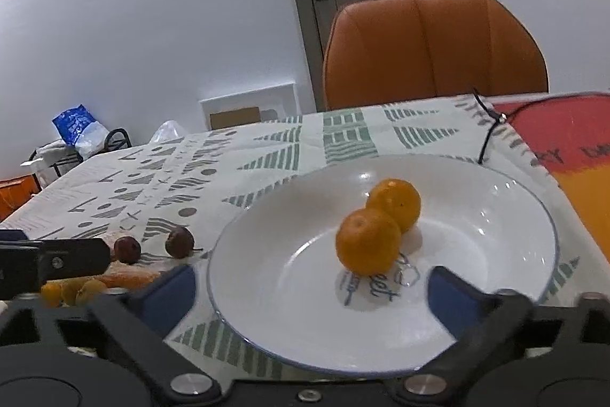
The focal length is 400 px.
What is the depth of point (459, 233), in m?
0.26
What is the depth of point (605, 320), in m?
0.07
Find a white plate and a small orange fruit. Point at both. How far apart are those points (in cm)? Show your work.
White plate: at (279, 285), depth: about 25.0 cm
Small orange fruit: at (368, 237), depth: about 23.4 cm
Difference in the image plane: about 6.4 cm
Depth difference = 25.0 - 23.4 = 1.6 cm
Total distance = sqrt(difference in the image plane^2 + depth difference^2) = sqrt(6.4^2 + 1.6^2) = 6.6 cm
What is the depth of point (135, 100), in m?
1.89
